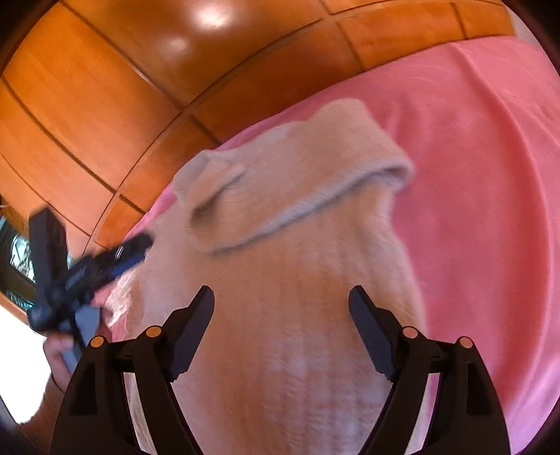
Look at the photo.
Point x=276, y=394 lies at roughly 11.5 cm from the camera.
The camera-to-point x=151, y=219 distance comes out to 52.0 cm.
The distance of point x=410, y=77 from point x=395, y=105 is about 9.8 cm.
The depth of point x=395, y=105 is 18.9 cm.
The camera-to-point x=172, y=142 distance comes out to 46.1 cm.
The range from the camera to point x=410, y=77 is 20.4 cm.
